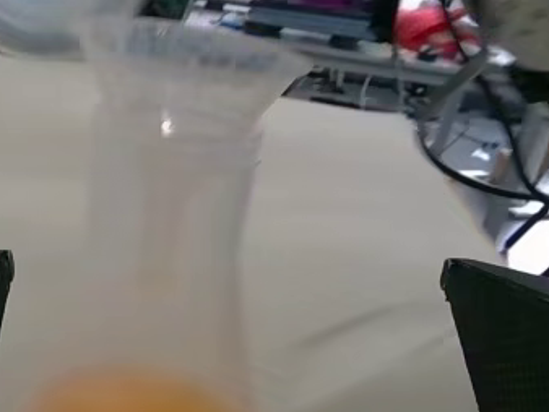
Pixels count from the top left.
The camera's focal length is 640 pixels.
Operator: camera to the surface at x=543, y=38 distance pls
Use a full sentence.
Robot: Relative to the camera, the surface at x=543, y=38 sits at a depth of 29.9 centimetres.
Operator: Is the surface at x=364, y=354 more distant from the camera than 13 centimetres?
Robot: yes
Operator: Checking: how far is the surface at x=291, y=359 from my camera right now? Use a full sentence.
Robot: Relative to the camera, the surface at x=291, y=359 sits at a depth of 29.5 centimetres.
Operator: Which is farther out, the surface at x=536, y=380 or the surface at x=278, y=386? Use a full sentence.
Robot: Of the two, the surface at x=536, y=380 and the surface at x=278, y=386, the farther is the surface at x=278, y=386.
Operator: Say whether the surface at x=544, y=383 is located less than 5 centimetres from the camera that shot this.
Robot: no
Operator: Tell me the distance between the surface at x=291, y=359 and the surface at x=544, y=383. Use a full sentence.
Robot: As the crow flies, the surface at x=291, y=359 to the surface at x=544, y=383 is 22.4 centimetres.
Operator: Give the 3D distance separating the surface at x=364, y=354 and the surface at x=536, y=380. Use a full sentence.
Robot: The surface at x=536, y=380 lies at a distance from the surface at x=364, y=354 of about 23.9 centimetres.
